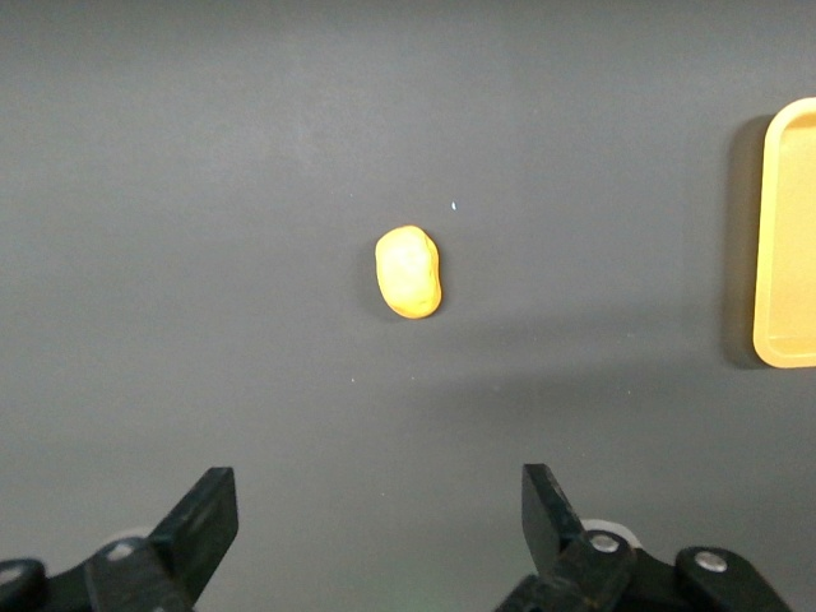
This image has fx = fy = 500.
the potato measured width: 61 mm
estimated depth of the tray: 500 mm
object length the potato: 93 mm
